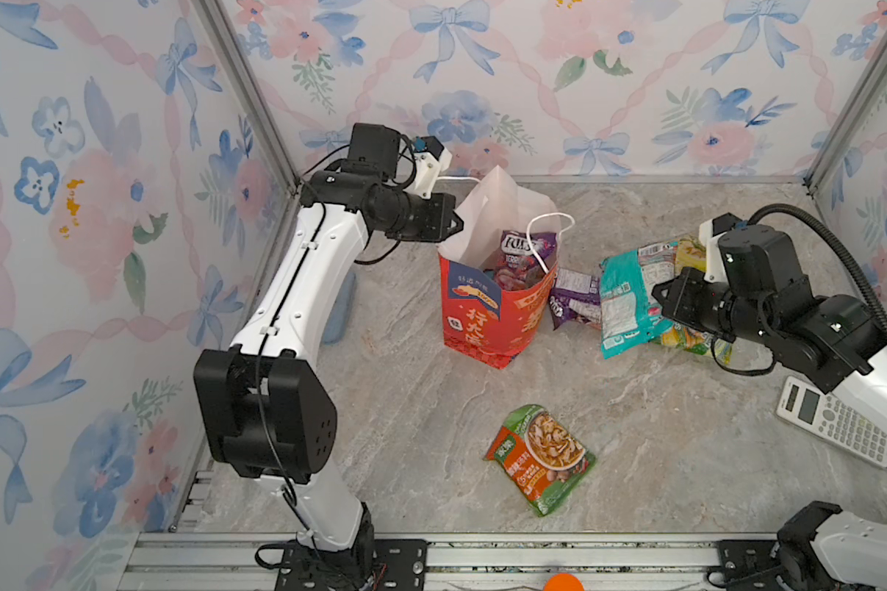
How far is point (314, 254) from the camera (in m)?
0.532
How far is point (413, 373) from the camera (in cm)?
94.4
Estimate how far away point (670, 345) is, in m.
0.961
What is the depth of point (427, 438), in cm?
87.4
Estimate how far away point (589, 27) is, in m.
0.994
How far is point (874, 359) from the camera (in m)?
0.478
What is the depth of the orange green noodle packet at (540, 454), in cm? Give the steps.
Real size ≈ 11.6 cm
Opposite edges: (513, 480), (566, 427)
Size in pixels = √((566 − 513)² + (480 − 427)²) = 75 px
Focal length ≈ 550 px
Distance from the camera = focal length × real size ÷ size in pixels = 550 × 11.6 ÷ 75 = 85.1 cm
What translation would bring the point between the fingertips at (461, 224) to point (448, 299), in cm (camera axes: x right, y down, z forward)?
-1.8, 11.4, -0.7
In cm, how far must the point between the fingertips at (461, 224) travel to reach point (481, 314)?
14.2
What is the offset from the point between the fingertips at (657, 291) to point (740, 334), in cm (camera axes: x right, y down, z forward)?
5.3, 3.2, -15.3
